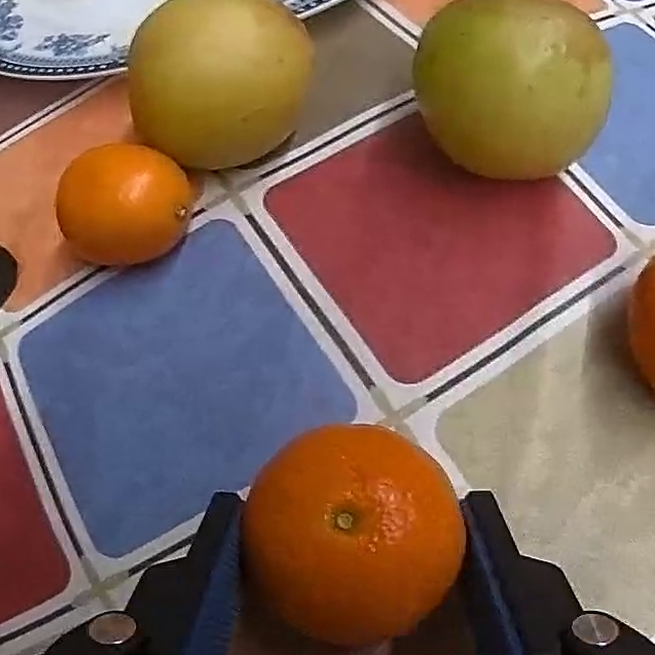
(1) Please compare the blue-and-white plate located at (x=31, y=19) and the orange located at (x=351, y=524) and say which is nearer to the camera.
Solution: The orange
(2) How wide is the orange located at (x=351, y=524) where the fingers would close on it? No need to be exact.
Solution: 4 centimetres
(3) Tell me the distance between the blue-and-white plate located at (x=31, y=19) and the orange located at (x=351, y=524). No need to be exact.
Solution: 23 centimetres
